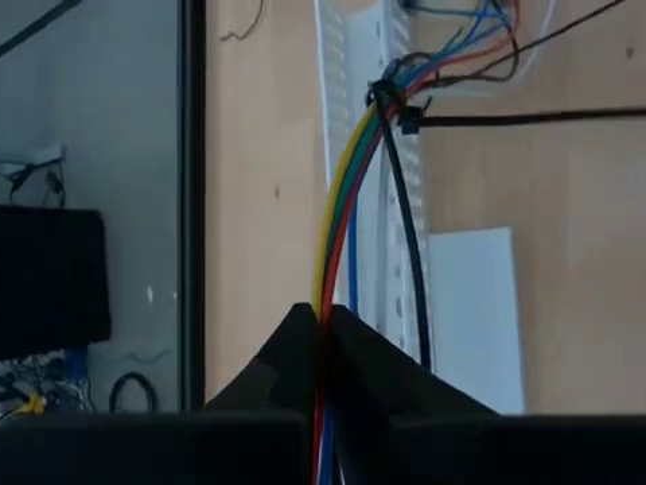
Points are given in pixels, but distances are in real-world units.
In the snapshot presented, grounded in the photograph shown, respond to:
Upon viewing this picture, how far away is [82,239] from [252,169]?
5.942 ft

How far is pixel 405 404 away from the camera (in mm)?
61

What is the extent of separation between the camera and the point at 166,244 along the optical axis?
68.33 inches

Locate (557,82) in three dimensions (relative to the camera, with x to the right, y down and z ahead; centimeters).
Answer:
(13.4, -9.2, 26.2)

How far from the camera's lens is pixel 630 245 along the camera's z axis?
0.24 metres

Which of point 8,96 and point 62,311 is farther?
point 8,96

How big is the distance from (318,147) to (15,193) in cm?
252.8

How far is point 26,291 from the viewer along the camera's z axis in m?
1.67

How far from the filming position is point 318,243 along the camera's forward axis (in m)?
0.35

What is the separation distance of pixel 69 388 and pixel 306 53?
92.87 inches

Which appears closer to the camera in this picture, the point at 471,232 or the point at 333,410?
the point at 333,410

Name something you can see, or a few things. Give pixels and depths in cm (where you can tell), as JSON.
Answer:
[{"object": "white sheet", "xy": [470, 310], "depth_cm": 28.1}, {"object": "cables", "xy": [342, 202]}, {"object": "white slotted channel", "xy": [369, 229], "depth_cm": 31.1}]

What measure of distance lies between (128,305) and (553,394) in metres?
1.91

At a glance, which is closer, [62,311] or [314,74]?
[314,74]

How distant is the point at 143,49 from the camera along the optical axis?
5.972ft

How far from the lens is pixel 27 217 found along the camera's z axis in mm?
1687

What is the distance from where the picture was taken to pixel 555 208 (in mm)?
262

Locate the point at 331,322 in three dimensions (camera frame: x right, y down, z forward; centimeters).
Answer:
(0.2, 1.7, 9.3)
